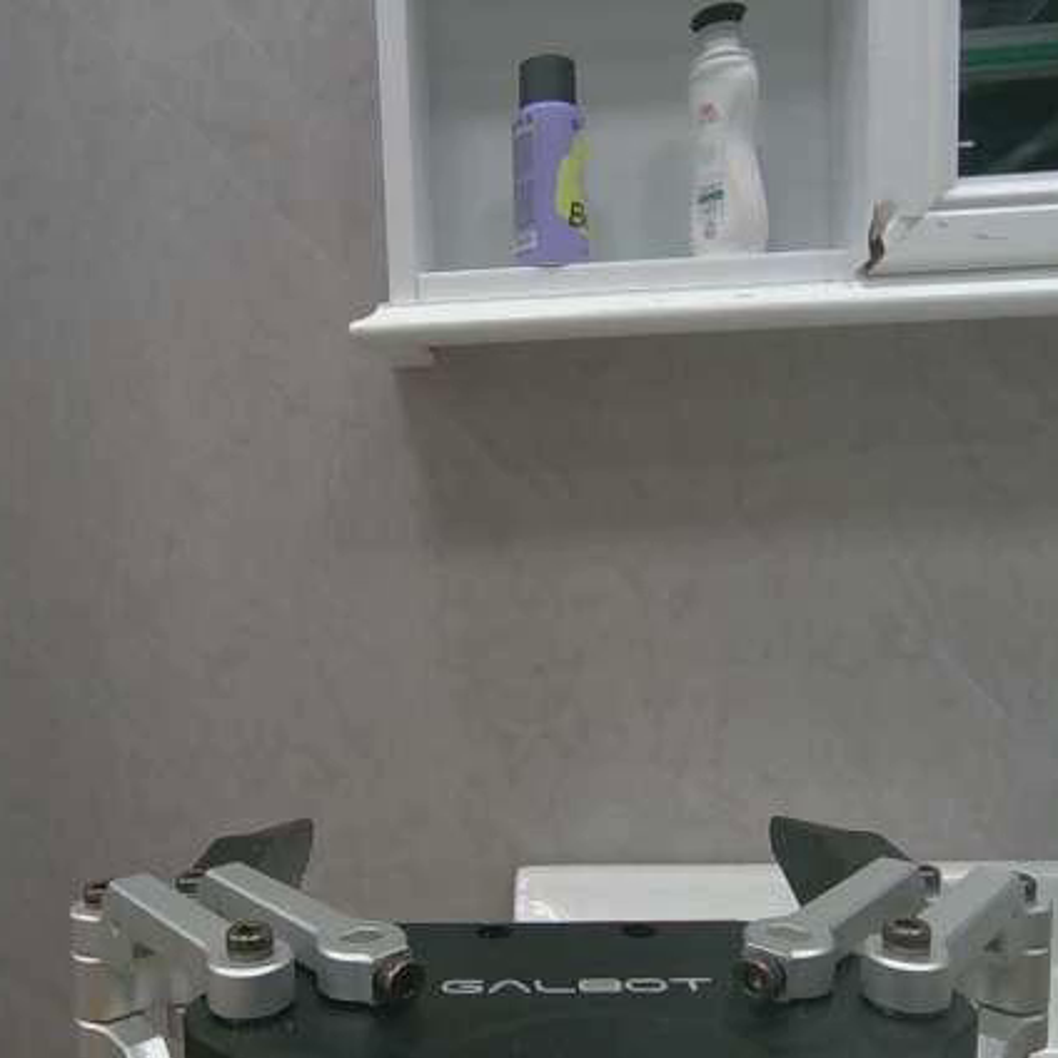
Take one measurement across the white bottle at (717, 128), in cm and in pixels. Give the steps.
Actual size ~ 3.6 cm
Edges: (695, 129), (757, 128)
Size in pixels = sqrt((757 - 695)**2 + (129 - 128)**2) = 62 px
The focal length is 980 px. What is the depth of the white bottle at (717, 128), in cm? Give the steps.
Depth = focal length * actual size / size in pixels = 980 * 3.6 / 62 = 56.9 cm
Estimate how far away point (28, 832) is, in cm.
74.3
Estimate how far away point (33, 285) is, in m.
0.690
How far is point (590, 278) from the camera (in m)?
0.567
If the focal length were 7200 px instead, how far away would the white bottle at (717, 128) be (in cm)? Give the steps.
Depth = focal length * actual size / size in pixels = 7200 * 3.6 / 62 = 418.1 cm
